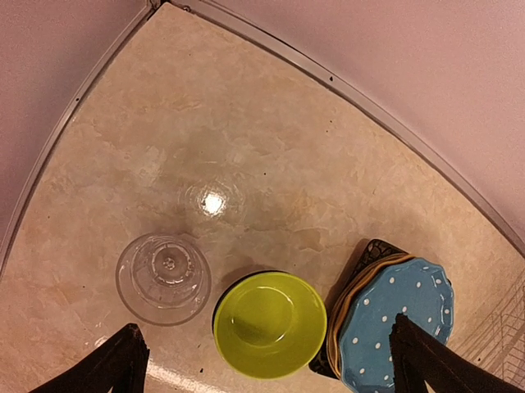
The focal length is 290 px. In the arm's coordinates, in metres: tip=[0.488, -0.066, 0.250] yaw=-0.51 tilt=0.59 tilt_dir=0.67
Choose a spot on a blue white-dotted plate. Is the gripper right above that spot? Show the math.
Blue white-dotted plate: pixel (414, 288)
Going straight down, the gripper lands at: (215, 258)
Gap right in the image ≈ 0.243 m
Gap up in the image ≈ -0.053 m
Image right, in the arm's axes = (cos(yaw), sin(yaw)) = (cos(-0.51), sin(-0.51)) = (0.873, -0.488)
Image up, in the arm's axes = (-sin(yaw), cos(yaw)) = (0.488, 0.873)
Move = gap right × image right + gap up × image up = 0.243 × (0.873, -0.488) + (-0.053) × (0.488, 0.873) = (0.186, -0.165) m
Target = tip + move = (0.488, -0.066) + (0.186, -0.165) = (0.674, -0.231) m
Length of the move = √(0.186² + (-0.165)²) = 0.249 m
Lined up (within 0.02 m)? 0.249 ≥ 0.02, so no
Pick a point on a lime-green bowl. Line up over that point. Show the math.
Lime-green bowl: pixel (271, 317)
Going straight down, the gripper lands at: (215, 258)
Gap right in the image ≈ 0.057 m
Gap up in the image ≈ -0.065 m
Image right, in the arm's axes = (cos(yaw), sin(yaw)) = (cos(-0.51), sin(-0.51)) = (0.873, -0.488)
Image up, in the arm's axes = (-sin(yaw), cos(yaw)) = (0.488, 0.873)
Move = gap right × image right + gap up × image up = 0.057 × (0.873, -0.488) + (-0.065) × (0.488, 0.873) = (0.018, -0.085) m
Target = tip + move = (0.488, -0.066) + (0.018, -0.085) = (0.506, -0.151) m
Length of the move = √(0.018² + (-0.085)²) = 0.087 m
Already lined up (within 0.02 m)? 0.087 ≥ 0.02, so no
